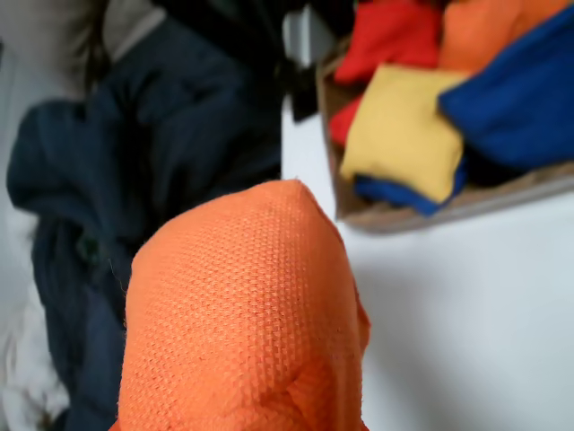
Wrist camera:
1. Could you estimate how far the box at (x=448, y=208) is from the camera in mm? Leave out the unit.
190
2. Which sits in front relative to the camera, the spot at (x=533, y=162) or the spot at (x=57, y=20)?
spot at (x=533, y=162)
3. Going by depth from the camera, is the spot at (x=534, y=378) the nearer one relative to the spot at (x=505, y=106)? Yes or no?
No
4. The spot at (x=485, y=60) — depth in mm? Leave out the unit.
169
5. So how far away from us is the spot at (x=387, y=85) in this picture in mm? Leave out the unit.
191
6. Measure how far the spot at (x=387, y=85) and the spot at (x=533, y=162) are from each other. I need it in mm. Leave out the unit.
89
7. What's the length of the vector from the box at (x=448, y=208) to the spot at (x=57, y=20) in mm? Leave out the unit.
894
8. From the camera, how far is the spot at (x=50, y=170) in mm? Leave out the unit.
526
